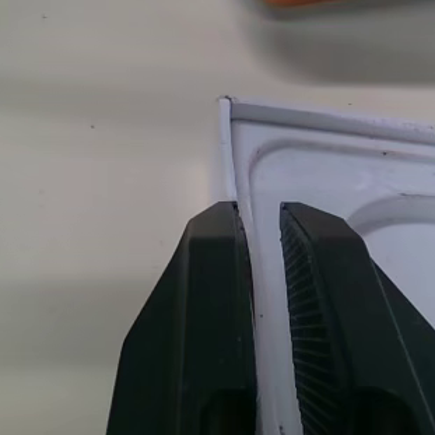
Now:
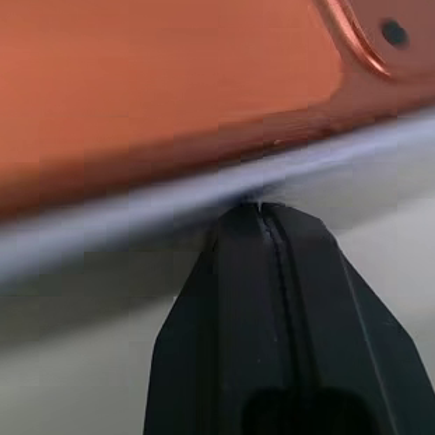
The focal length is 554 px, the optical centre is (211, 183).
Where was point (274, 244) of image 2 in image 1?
on the gripper
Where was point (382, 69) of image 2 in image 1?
moved
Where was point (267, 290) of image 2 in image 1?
on the gripper
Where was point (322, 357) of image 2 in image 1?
on the gripper
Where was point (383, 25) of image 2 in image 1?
moved
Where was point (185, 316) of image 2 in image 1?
on the gripper
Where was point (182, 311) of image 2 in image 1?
on the gripper
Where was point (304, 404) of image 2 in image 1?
on the gripper
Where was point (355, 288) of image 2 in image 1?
on the gripper
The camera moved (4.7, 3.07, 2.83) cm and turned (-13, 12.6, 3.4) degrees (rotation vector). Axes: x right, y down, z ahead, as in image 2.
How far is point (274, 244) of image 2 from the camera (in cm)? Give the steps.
Same point in image 1: it moves with the camera, so can't triangulate
Depth by eye ≈ 7.7 cm
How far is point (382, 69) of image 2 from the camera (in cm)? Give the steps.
Same point in image 1: it moved, so can't triangulate
Depth by eye ≈ 10.4 cm
